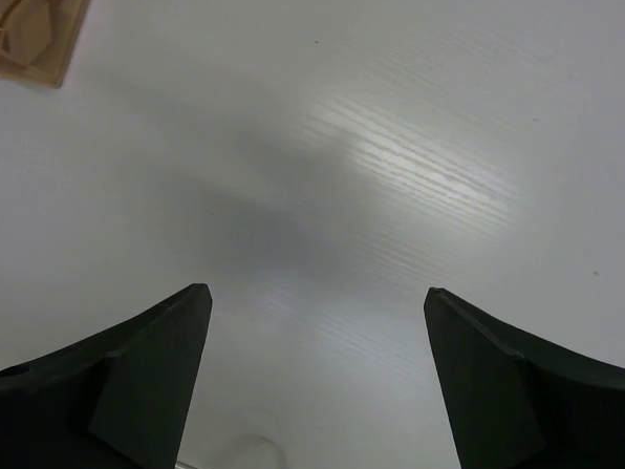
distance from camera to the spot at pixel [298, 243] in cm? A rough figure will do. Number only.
30
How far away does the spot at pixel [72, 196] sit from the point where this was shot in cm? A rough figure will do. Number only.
30
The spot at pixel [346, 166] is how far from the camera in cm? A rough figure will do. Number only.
28
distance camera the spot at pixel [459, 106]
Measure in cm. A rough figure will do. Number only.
27
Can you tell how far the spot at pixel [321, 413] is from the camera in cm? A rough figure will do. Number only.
32
